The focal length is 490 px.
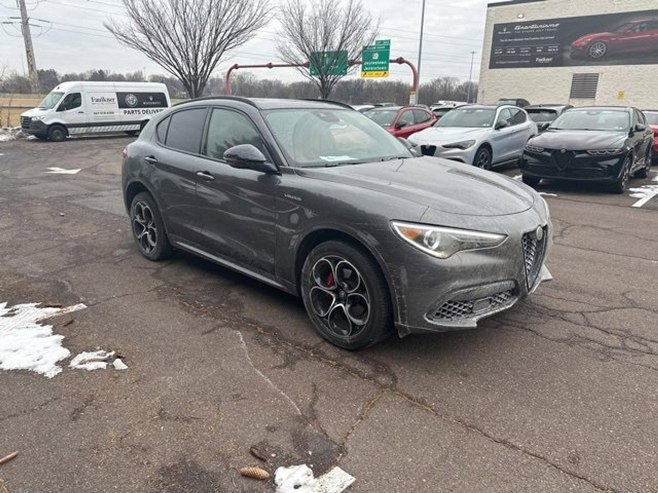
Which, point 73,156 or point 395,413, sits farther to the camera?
point 73,156

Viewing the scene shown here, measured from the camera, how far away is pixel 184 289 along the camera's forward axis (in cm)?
448

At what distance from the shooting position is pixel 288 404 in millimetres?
2771

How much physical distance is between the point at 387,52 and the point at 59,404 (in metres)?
26.3

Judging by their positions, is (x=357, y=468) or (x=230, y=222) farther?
(x=230, y=222)

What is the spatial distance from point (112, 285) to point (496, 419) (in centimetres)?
360

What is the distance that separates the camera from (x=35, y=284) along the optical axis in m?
4.62

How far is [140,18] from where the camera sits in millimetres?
20375

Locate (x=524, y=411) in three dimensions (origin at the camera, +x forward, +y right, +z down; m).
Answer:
(2.71, 1.09, 0.92)

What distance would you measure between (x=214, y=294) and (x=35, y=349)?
1.43 m

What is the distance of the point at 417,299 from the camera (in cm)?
291

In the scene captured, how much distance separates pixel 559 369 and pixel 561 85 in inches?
1364

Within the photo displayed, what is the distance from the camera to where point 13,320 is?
3.84 meters

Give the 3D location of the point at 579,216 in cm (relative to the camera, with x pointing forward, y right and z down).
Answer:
(750, 388, -46)

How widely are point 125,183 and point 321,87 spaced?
22.6 metres

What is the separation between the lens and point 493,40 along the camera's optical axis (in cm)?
3484

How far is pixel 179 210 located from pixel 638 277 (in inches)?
179

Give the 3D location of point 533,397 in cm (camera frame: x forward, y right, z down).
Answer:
(284, 120, 88)

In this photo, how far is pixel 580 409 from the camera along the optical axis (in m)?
2.72

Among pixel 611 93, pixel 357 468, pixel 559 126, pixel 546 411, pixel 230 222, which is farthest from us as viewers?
pixel 611 93

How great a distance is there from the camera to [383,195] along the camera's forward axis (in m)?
3.11

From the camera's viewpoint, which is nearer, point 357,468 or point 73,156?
point 357,468

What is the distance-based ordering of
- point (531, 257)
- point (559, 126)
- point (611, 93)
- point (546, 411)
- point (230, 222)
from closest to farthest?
1. point (546, 411)
2. point (531, 257)
3. point (230, 222)
4. point (559, 126)
5. point (611, 93)
